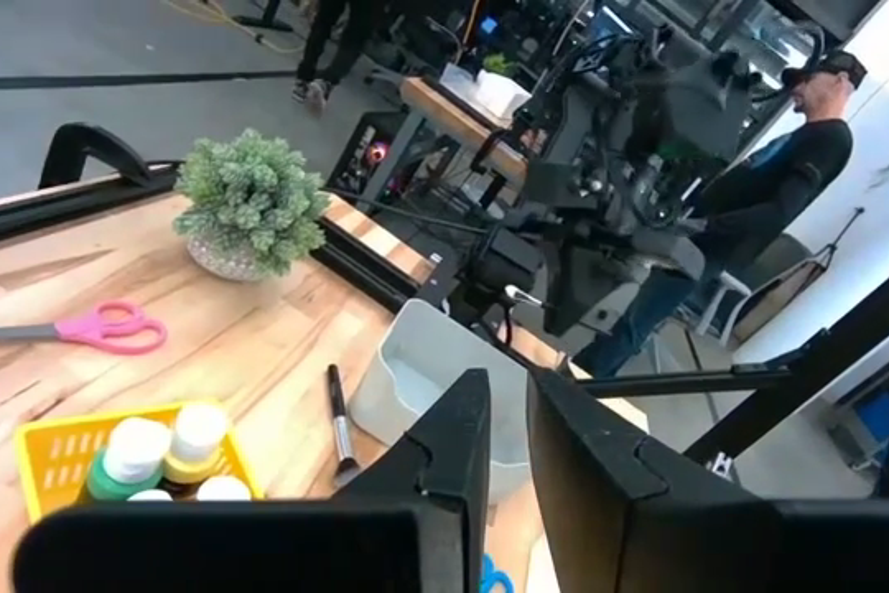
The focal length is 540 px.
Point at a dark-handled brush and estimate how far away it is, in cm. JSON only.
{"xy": [343, 447], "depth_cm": 46.5}
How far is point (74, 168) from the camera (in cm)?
55.3
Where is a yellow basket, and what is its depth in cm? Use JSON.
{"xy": [58, 443], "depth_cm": 30.0}
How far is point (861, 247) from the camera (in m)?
3.500
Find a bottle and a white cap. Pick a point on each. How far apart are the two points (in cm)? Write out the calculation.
Bottle: at (201, 425), depth ≈ 29.6 cm
White cap: at (139, 442), depth ≈ 26.8 cm
Offset across the image ≈ 1.8 cm
Depth offset = 29.6 − 26.8 = 2.8 cm
Straight-line distance = √(offset across the image² + depth offset²) = √(1.8² + 2.8²) = 3.3 cm
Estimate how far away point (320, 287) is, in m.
0.638
